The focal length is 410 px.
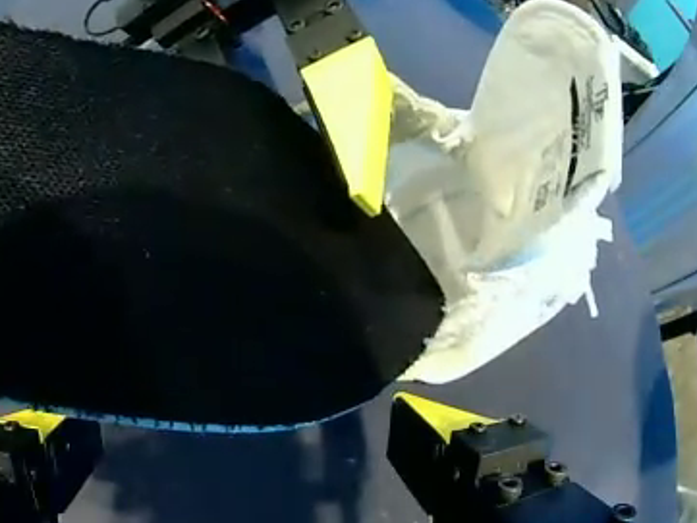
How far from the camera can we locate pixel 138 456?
0.158 m

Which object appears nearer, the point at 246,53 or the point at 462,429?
the point at 462,429

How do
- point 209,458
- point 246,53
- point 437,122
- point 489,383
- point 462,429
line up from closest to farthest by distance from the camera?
point 462,429 < point 437,122 < point 209,458 < point 489,383 < point 246,53

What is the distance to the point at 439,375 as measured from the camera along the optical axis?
0.674 ft

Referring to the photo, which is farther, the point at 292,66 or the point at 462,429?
the point at 292,66

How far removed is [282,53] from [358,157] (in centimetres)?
22.3

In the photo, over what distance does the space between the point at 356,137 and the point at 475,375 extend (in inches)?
6.89

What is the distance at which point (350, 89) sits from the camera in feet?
0.309

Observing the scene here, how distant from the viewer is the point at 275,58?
0.264m

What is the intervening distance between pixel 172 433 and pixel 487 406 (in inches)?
6.69

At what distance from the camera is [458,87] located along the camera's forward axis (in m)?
0.306

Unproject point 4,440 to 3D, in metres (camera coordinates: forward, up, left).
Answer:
(0.052, -0.036, 0.062)

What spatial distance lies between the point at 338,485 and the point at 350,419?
3.4 cm

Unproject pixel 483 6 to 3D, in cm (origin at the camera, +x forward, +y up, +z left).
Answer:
(38.3, 27.9, -17.2)

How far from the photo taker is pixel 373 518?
18.0cm

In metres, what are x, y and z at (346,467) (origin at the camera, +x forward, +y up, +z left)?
(0.185, -0.102, -0.004)

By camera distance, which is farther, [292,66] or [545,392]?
[292,66]

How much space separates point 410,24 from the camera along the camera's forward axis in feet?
1.065

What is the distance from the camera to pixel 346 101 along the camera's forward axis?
3.69 inches

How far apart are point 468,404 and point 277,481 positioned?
111 millimetres

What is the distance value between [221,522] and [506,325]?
0.537 feet

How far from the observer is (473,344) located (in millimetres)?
193

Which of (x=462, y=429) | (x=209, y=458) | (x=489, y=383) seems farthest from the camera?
(x=489, y=383)
